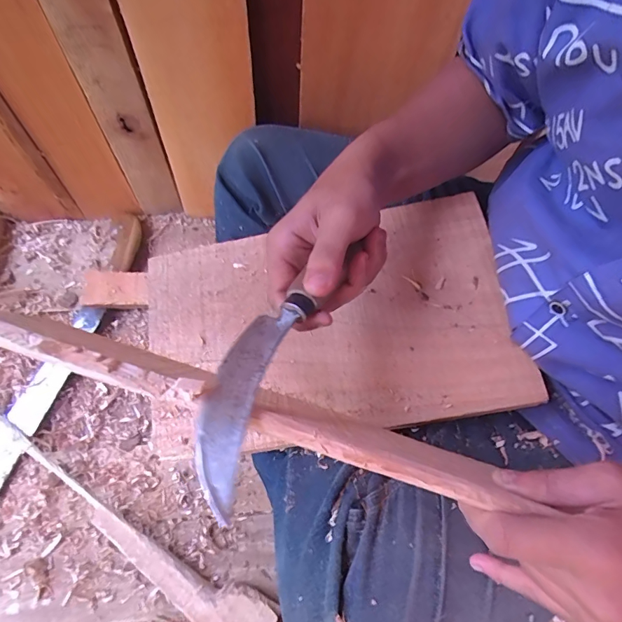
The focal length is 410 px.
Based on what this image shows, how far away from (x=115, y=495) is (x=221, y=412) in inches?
14.75

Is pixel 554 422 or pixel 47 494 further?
pixel 47 494

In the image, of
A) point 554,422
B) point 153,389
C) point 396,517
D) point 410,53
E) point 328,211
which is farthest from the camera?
point 410,53

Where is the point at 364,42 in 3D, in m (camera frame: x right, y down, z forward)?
(0.054, -0.273, 0.418)

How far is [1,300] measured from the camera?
21.62 inches

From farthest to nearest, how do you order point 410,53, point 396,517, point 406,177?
1. point 410,53
2. point 406,177
3. point 396,517

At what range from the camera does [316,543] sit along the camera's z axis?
0.959ft

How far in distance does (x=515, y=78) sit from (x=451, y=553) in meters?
0.349

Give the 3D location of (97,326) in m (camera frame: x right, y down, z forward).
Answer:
(-0.284, 0.021, 0.548)

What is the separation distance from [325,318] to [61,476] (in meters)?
0.412

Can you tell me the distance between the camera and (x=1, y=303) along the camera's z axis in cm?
55.1

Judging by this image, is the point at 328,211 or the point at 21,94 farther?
the point at 21,94

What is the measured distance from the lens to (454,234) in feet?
1.266

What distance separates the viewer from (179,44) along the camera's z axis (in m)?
0.392

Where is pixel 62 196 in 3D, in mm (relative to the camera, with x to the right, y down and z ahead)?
(-351, -162, 581)

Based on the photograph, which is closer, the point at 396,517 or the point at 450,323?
the point at 396,517

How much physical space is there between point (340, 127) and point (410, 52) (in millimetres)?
110

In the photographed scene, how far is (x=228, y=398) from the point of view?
198mm

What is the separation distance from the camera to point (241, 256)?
40.5 cm

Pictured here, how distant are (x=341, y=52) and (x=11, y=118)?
1.241 feet

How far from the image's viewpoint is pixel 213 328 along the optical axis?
0.385 meters

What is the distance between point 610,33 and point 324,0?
26.2 cm

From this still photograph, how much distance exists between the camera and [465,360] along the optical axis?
343 millimetres
